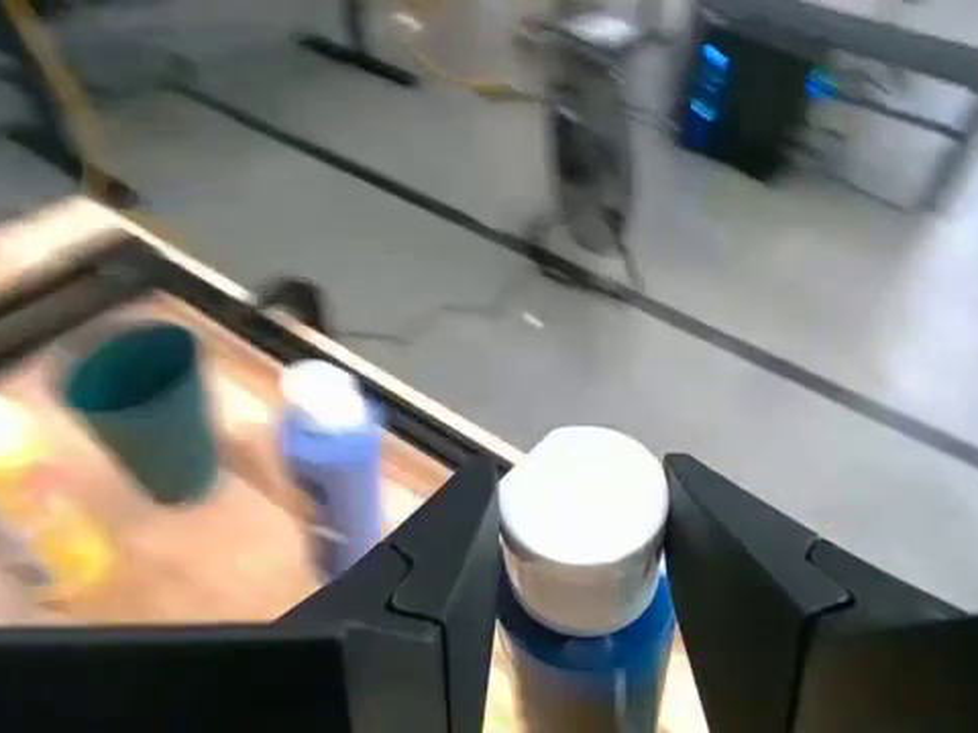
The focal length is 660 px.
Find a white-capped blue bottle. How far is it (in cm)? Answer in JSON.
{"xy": [333, 430], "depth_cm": 31.7}
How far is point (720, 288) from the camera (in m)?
2.095
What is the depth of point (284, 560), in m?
0.420
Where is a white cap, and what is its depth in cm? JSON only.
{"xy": [581, 495], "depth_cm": 9.9}
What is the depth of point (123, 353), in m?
0.411
